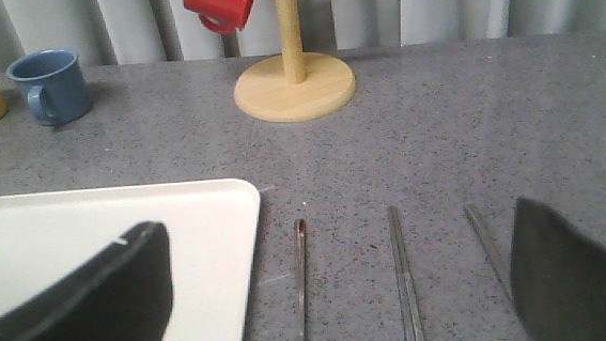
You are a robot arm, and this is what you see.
1. can u tell if the fork at column 299, row 284 is left or right of gripper
left
2. can u tell if the spoon handle at column 490, row 253 is left or right of gripper
right
3. would 10 centimeters of forward travel leave the gripper short of the fork at column 299, row 284
Yes
